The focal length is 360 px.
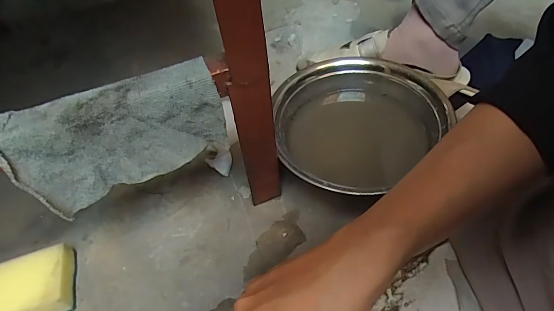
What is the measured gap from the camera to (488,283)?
1.191ft

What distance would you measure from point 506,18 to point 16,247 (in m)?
0.88

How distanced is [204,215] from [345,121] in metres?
0.26

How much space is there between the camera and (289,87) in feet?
1.64

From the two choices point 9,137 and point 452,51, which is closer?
point 9,137

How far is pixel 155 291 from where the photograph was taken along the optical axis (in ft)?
1.35

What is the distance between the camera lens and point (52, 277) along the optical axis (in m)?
0.40

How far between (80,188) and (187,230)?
0.514ft

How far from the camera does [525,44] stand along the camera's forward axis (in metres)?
0.54

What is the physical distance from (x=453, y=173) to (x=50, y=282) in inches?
16.14

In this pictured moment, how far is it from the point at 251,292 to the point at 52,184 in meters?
0.20

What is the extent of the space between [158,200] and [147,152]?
17.3 cm

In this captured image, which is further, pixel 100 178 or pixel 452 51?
pixel 452 51

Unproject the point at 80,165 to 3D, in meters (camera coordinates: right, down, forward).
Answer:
(-0.165, 0.008, 0.314)

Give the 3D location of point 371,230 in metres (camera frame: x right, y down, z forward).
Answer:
(0.062, 0.049, 0.230)

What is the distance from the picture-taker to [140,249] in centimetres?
44.5

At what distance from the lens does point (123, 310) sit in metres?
0.40

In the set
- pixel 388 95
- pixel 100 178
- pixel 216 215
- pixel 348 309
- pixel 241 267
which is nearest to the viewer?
pixel 348 309

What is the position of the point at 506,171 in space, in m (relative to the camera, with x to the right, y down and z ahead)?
(0.158, 0.011, 0.236)

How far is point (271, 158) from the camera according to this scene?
0.41 meters

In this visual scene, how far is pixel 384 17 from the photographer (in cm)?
70.3

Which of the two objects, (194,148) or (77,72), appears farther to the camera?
(77,72)

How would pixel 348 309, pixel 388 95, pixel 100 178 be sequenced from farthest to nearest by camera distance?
pixel 388 95 → pixel 100 178 → pixel 348 309
